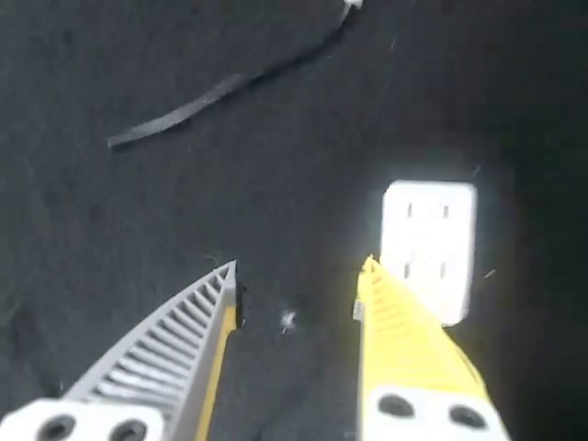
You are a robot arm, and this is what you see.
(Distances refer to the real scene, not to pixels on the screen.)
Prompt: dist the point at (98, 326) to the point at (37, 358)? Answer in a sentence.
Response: The distance from the point at (98, 326) to the point at (37, 358) is 4.0 cm.

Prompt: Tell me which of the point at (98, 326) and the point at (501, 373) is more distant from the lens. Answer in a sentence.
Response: Checking the point at (98, 326) against the point at (501, 373), the farther from the camera turns out to be the point at (98, 326).

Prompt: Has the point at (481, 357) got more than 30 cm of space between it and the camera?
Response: No.

